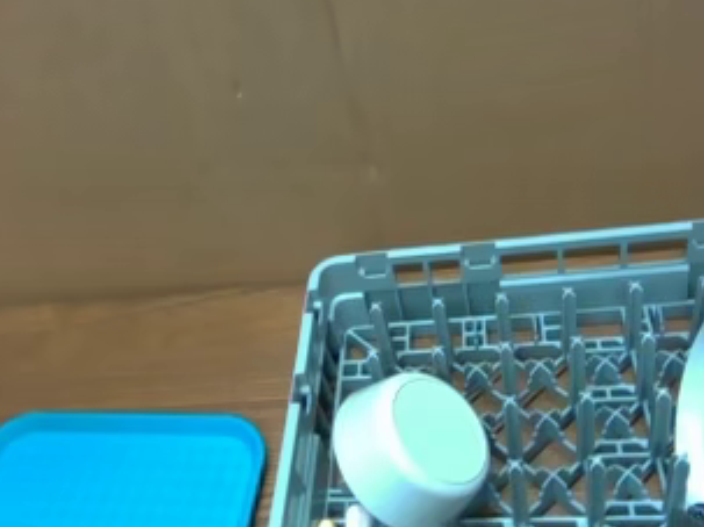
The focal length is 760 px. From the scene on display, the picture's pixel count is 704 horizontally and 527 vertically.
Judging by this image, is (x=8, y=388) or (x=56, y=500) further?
(x=8, y=388)

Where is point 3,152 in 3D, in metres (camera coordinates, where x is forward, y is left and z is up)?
(0.753, 0.359, 0.115)

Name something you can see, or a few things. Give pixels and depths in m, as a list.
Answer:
- table (131, 356): 0.803 m

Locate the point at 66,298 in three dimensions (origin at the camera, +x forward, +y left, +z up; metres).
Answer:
(0.898, 0.348, -0.042)

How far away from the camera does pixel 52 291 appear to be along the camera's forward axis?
2.935 feet

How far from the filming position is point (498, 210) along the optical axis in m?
0.75

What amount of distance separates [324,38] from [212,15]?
9.6cm

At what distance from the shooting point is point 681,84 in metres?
0.64

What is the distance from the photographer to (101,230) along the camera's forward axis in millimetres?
817

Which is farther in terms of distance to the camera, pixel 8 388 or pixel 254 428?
pixel 8 388

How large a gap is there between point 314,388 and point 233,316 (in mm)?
226

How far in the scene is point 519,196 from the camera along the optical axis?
28.82 inches

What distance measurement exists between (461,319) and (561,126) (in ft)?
0.64

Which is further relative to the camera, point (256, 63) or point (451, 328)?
point (451, 328)

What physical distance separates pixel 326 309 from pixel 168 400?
20.0 cm

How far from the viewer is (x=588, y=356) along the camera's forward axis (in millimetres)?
663

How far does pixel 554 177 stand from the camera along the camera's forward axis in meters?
0.71

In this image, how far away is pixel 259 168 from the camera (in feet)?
2.42
